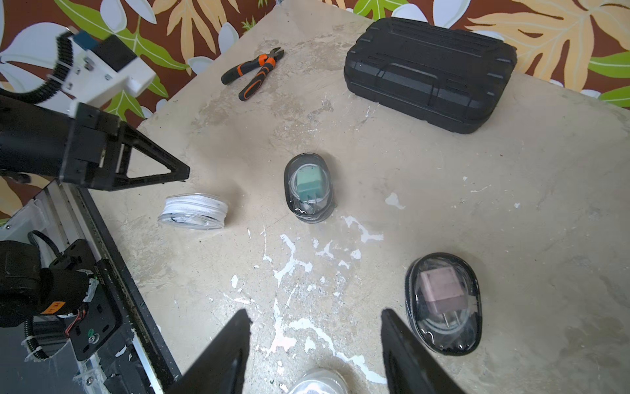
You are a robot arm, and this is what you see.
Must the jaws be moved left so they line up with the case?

no

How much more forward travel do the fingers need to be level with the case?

321 mm

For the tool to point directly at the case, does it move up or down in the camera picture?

up

